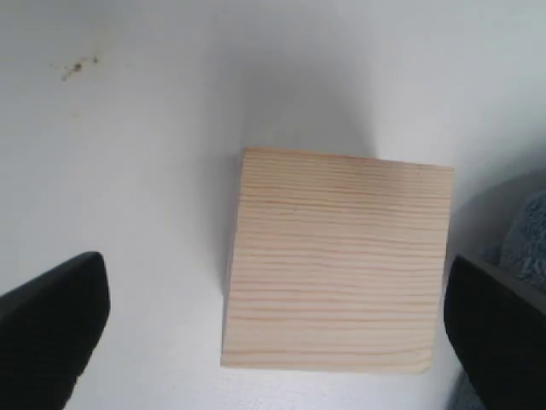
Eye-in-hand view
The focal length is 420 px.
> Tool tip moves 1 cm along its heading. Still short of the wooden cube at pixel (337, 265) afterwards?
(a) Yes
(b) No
(a) Yes
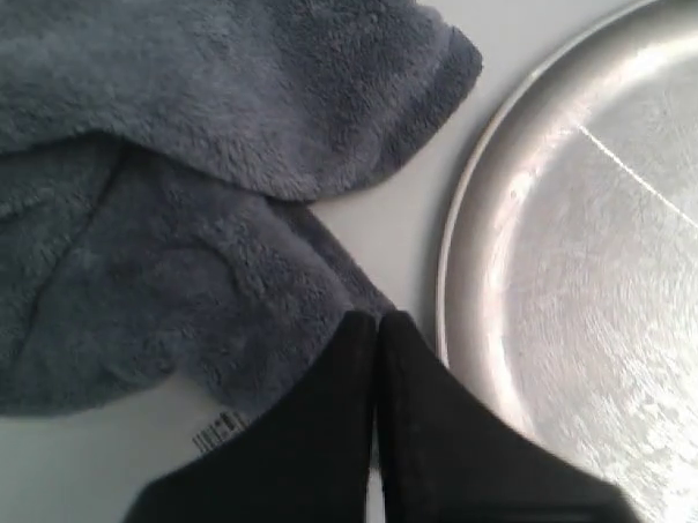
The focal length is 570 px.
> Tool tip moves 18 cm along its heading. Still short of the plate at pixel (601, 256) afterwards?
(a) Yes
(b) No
(b) No
